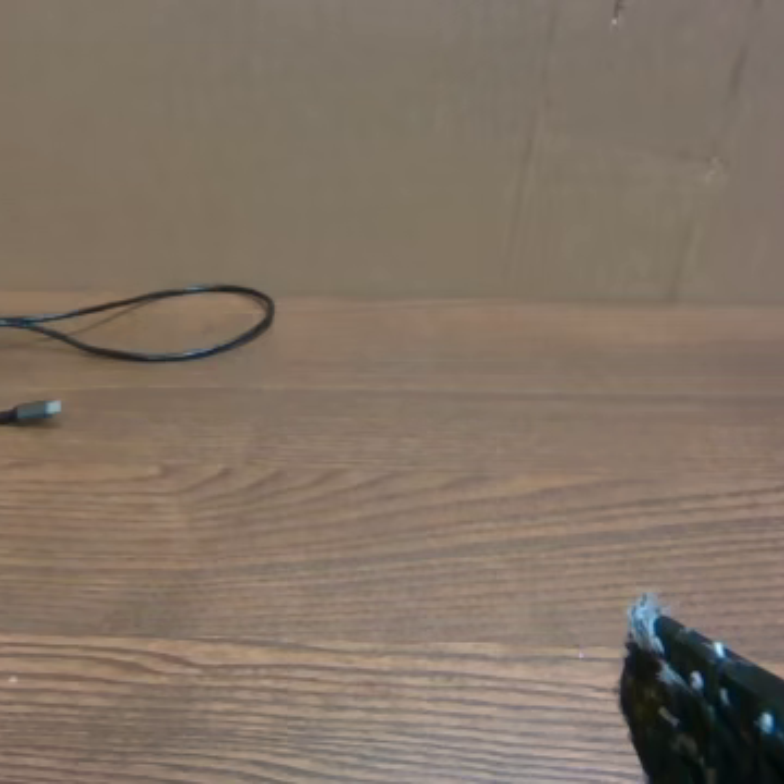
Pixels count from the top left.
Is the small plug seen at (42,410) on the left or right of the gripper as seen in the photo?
left
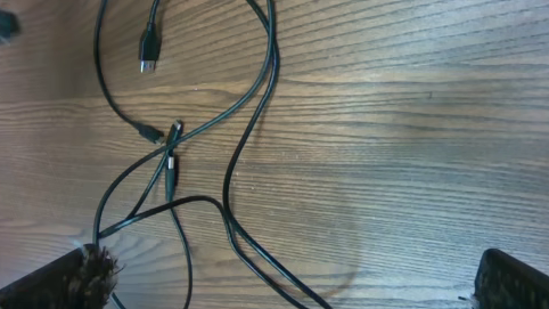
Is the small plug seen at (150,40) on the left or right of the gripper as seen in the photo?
left
